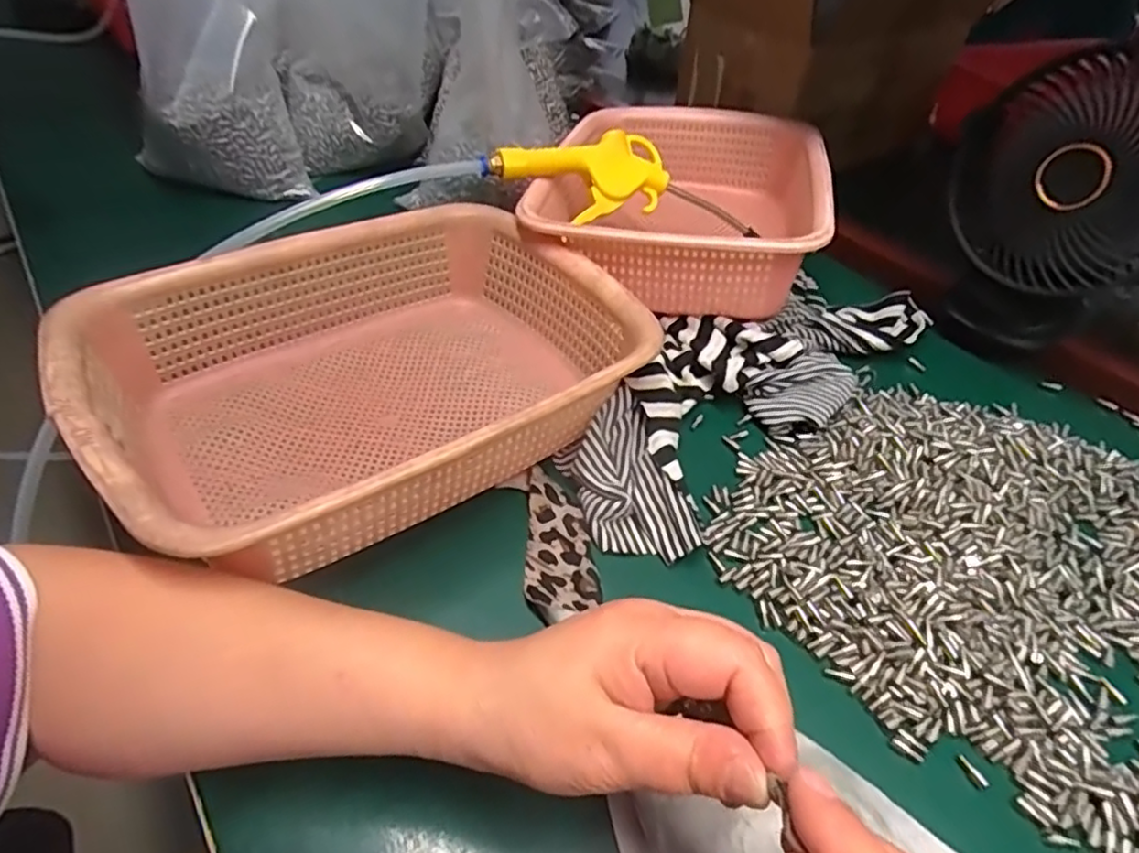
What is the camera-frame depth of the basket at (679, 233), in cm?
54.4
